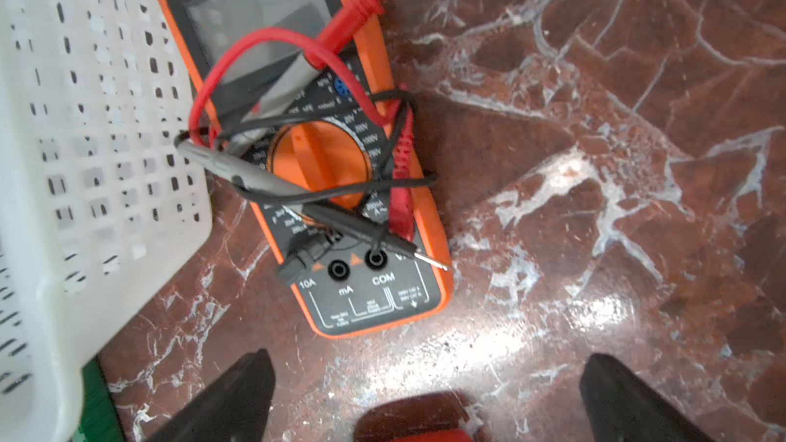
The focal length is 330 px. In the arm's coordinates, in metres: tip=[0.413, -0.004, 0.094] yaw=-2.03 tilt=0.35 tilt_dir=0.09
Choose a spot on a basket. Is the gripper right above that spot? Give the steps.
Basket: at (87, 206)
Spot straight below the gripper: (451, 271)
Offset right in the image ≈ -0.127 m
Offset up in the image ≈ 0.035 m
Image right, in the arm's axes = (cos(yaw), sin(yaw)) = (cos(-2.03), sin(-2.03)) = (-0.443, -0.896)
Image up, in the arm's axes = (-sin(yaw), cos(yaw)) = (0.896, -0.443)
Move = offset right · image right + offset up · image up = -0.127 · (-0.443, -0.896) + 0.035 · (0.896, -0.443) = (0.088, 0.098) m
Goal = tip + move = (0.413, -0.004) + (0.088, 0.098) = (0.501, 0.094) m
Length of the move = √(0.088² + 0.098²) = 0.132 m
Lined up (within 0.02 m)? 0.132 ≥ 0.02, so no
